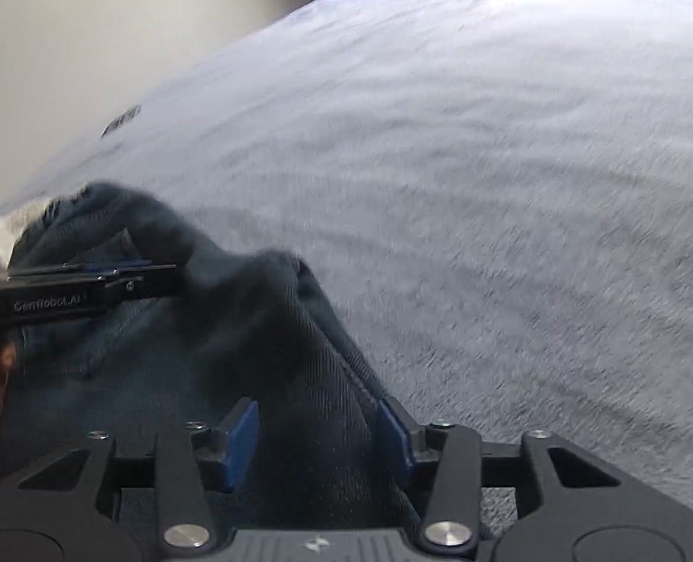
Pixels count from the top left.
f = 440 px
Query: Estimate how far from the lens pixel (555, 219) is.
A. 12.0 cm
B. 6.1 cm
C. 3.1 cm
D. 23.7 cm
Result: D
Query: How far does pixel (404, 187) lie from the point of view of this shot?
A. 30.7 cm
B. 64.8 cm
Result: A
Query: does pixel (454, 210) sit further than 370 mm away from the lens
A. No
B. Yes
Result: A
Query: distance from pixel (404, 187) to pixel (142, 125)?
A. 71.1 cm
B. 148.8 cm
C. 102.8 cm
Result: A
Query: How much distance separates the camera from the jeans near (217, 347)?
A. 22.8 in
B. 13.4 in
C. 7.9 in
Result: C
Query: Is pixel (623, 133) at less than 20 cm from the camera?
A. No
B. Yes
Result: A
